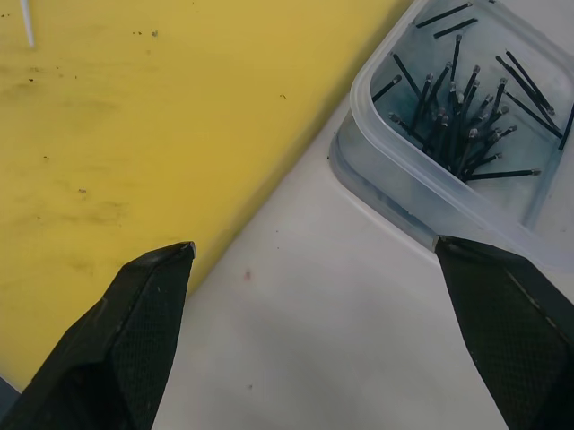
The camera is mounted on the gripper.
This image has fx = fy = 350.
the point at (258, 156) depth	0.181 meters.
the point at (547, 54) depth	0.253 meters.
the point at (216, 230) depth	0.165 meters.
the point at (149, 412) depth	0.070 meters.
the point at (263, 169) depth	0.179 meters.
